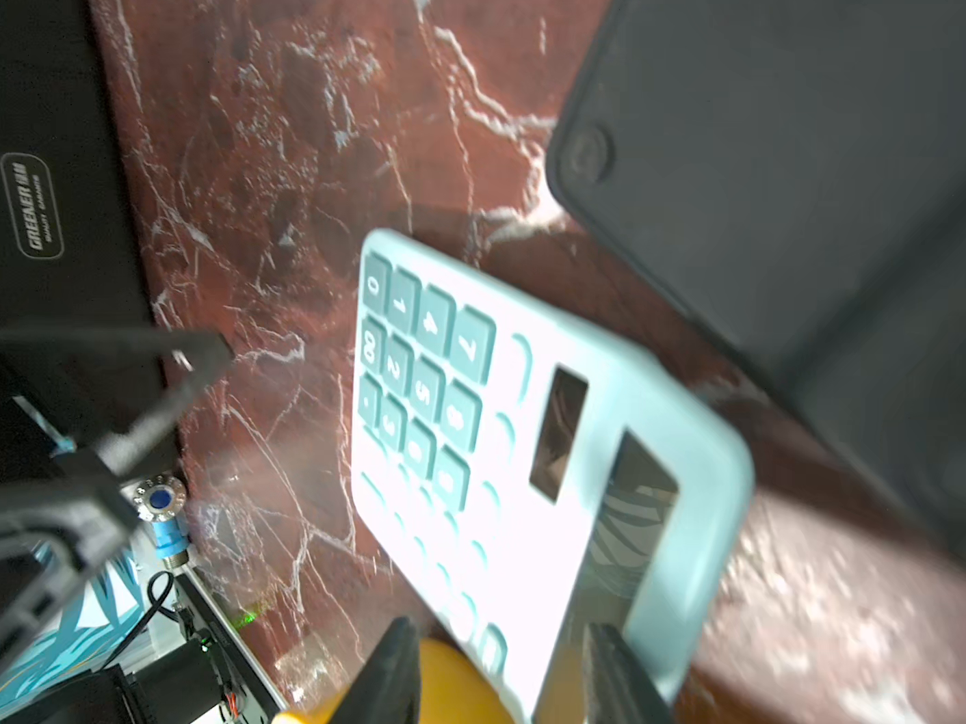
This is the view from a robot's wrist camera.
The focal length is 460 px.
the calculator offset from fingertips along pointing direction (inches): 1.3
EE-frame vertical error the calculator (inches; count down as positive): -0.6
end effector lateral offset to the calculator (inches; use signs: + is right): 0.5
